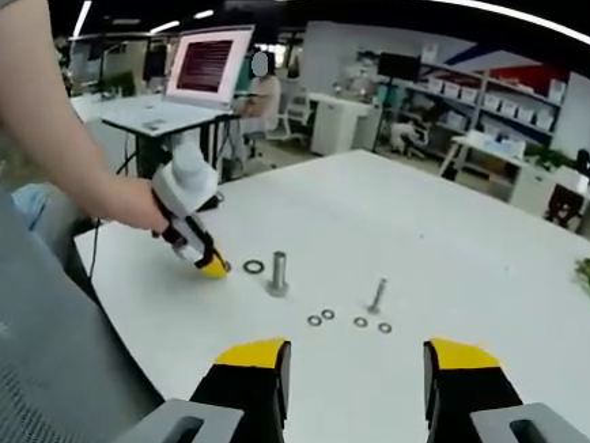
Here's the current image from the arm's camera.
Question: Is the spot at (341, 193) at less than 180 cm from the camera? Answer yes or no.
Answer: Yes

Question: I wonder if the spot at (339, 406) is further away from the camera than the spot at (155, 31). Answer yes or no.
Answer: No

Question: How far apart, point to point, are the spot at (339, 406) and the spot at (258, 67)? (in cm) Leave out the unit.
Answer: 243.8

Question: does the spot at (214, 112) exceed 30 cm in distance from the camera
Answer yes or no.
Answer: Yes

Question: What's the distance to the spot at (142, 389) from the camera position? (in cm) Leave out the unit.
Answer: 25.2

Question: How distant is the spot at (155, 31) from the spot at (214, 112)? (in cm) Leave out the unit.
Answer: 586.4

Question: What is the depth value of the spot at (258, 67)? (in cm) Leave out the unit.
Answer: 216.0

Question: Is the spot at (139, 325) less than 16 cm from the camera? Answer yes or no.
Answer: No

